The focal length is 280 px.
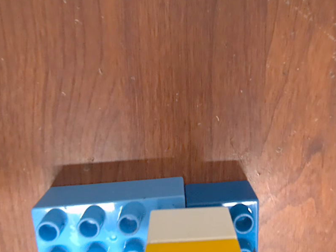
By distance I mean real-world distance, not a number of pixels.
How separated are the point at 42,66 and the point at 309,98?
0.397 feet

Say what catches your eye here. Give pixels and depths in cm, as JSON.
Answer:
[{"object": "long light-blue brick", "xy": [89, 224], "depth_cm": 12.3}, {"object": "dark blue brick", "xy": [220, 192], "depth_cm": 12.9}, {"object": "white brick", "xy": [188, 226], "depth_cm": 9.9}]

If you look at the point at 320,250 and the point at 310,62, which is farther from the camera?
the point at 320,250

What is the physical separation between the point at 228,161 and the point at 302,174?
0.129ft

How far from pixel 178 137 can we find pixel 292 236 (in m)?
0.079

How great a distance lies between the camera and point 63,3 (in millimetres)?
123

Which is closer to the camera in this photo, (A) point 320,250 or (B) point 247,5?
(B) point 247,5

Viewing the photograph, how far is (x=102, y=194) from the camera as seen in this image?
0.423 feet

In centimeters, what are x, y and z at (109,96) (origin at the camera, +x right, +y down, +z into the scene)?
(-2.5, -1.3, 13.1)

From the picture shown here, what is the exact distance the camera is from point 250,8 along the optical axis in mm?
121

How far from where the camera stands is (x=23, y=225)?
0.475ft

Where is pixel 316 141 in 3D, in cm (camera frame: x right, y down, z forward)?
(7.4, 0.7, 13.3)

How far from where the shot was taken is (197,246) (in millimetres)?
90

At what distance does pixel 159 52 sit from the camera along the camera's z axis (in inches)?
4.97

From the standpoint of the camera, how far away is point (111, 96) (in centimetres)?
13.1

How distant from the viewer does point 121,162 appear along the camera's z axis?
13.7cm

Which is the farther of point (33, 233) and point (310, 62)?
point (33, 233)

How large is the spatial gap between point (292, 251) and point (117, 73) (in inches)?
4.89
